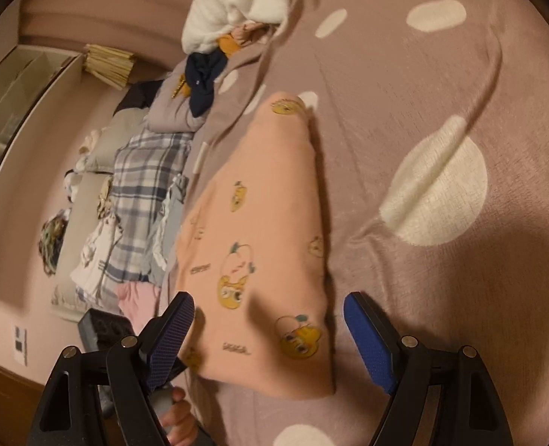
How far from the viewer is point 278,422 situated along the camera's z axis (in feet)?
0.380

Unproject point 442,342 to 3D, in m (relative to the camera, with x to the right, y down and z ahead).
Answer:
(0.068, 0.047, 0.066)

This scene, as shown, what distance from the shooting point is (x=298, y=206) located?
0.143 meters

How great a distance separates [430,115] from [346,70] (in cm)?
12.2

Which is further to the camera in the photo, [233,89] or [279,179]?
[233,89]

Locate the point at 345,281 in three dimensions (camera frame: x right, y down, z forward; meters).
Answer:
(0.038, 0.031, 0.118)

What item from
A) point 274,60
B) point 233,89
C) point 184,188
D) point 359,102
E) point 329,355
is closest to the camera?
point 329,355

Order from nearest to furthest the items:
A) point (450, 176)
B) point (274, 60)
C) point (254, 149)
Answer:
point (450, 176)
point (254, 149)
point (274, 60)

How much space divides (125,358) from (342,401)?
4.15 inches

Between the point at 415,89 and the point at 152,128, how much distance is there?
93.1cm

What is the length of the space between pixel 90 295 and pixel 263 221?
0.809 m

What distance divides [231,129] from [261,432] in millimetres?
454

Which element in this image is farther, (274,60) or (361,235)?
(274,60)

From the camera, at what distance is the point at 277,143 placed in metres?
0.164

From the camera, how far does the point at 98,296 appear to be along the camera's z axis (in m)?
0.596

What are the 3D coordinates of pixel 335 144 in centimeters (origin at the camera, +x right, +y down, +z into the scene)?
(4.5, -5.8, 16.2)

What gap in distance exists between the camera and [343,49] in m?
0.192

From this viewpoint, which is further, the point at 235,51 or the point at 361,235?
the point at 235,51

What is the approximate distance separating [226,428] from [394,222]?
0.228 meters

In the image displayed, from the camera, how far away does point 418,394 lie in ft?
0.143

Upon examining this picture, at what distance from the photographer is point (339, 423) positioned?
0.085m

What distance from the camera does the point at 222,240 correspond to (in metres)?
0.184

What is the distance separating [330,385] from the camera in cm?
10.1
